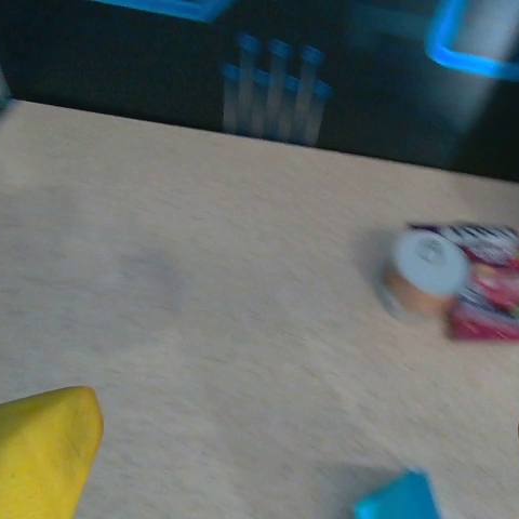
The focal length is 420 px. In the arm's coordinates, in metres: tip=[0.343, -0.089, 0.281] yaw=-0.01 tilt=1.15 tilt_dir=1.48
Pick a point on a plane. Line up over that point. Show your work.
Plane: pixel (395, 501)
Where the gripper would land: below the image
Gap right in the image ≈ 0.112 m
Gap up in the image ≈ 0.021 m
Image right, in the arm's axes = (cos(yaw), sin(yaw)) = (cos(-0.01), sin(-0.01)) = (1.000, -0.010)
Image up, in the arm's axes = (-sin(yaw), cos(yaw)) = (0.010, 1.000)
Move = gap right · image right + gap up · image up = 0.112 · (1.000, -0.010) + 0.021 · (0.010, 1.000) = (0.112, 0.020) m
Target = tip + move = (0.343, -0.089) + (0.112, 0.020) = (0.455, -0.069) m
Distance to move = √(0.112² + 0.020²) = 0.114 m
Already lined up (within 0.02 m)? 0.114 ≥ 0.02, so no
